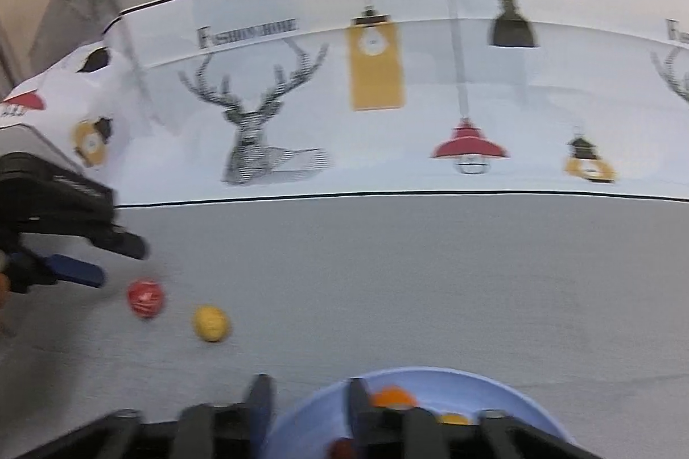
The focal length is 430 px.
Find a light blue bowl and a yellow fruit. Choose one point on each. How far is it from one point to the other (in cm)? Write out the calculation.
Light blue bowl: pixel (500, 389), depth ~ 22.2 cm
Yellow fruit: pixel (211, 323), depth ~ 31.0 cm
Difference in the image plane ~ 18.5 cm
Depth difference = 31.0 - 22.2 = 8.8 cm
Total distance = sqrt(difference in the image plane**2 + depth difference**2) = sqrt(18.5**2 + 8.8**2) = 20.5 cm
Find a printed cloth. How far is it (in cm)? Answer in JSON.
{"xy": [427, 77], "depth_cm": 42.9}
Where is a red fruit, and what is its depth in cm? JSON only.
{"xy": [147, 298], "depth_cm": 33.5}
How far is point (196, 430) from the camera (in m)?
0.087
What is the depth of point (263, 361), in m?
0.300
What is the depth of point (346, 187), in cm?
42.5
